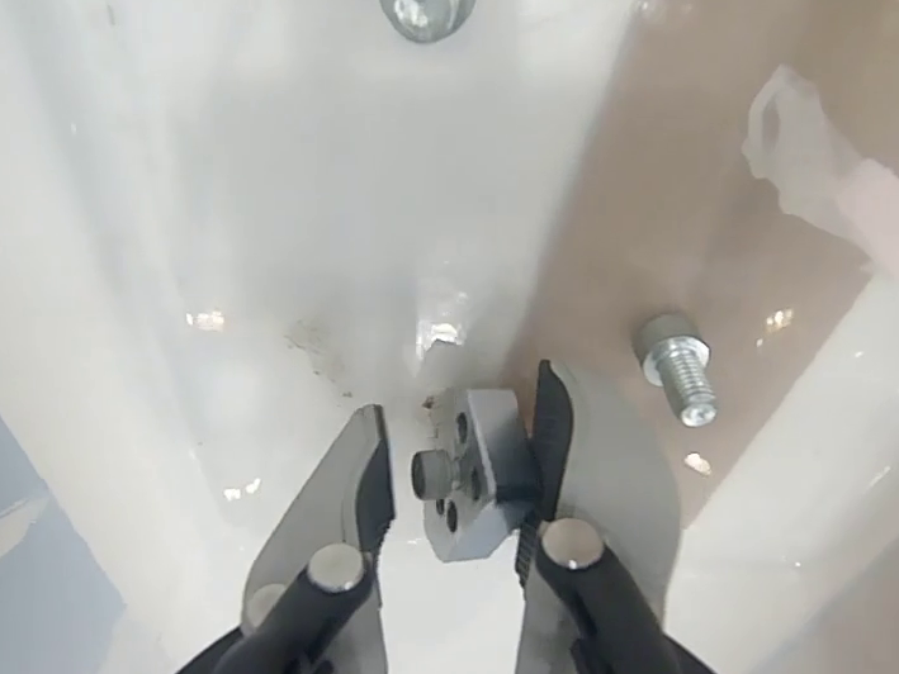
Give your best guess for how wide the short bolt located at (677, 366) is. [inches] ~0.5in.
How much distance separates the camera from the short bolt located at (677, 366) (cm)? ~11.5cm.
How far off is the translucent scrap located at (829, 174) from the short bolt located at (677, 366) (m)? ~0.040m.
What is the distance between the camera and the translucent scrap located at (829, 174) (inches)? ~4.0in.
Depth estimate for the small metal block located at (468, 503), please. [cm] ~11.7cm.
